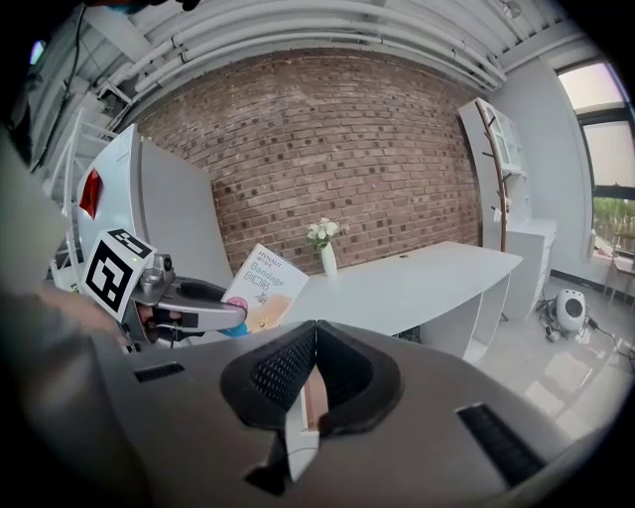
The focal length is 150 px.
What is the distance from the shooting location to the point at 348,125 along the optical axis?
2.570 ft

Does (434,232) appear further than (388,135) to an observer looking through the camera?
Yes

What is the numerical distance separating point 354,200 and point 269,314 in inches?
32.67

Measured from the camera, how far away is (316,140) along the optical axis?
0.786 m

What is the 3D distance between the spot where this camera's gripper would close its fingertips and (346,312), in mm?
440

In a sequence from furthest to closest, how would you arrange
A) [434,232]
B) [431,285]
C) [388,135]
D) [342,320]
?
[434,232], [388,135], [431,285], [342,320]

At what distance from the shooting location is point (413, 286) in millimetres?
546

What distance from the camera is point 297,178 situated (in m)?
0.818

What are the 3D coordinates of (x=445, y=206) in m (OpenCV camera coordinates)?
(0.983, -0.341, 0.946)

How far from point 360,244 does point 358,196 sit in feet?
0.963

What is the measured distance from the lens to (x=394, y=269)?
2.447ft

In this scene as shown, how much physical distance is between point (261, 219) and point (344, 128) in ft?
2.524

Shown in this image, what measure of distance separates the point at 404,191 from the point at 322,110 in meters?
0.750

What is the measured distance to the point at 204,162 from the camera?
2.405 ft

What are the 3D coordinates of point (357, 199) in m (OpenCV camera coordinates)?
(0.231, -0.308, 0.874)

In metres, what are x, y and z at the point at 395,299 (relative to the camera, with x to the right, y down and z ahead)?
(0.276, 0.177, 0.502)

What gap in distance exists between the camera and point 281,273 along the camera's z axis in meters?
0.199

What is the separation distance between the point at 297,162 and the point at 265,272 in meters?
0.820

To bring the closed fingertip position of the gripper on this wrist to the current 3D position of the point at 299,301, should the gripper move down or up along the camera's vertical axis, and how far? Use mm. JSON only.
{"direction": "down", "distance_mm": 170}

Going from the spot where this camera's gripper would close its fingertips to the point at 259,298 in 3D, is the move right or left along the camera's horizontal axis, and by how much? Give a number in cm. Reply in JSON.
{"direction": "left", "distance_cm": 7.4}

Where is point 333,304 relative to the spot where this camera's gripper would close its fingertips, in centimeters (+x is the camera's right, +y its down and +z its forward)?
(6.3, 15.6, 46.2)

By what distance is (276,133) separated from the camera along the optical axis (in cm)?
75.4

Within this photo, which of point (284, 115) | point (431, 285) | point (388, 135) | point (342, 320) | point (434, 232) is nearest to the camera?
point (342, 320)

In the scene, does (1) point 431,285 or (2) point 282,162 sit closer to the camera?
(1) point 431,285

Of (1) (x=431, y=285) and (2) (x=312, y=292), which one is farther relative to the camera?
(2) (x=312, y=292)

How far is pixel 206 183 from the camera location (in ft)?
2.221

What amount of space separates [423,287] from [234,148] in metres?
1.223
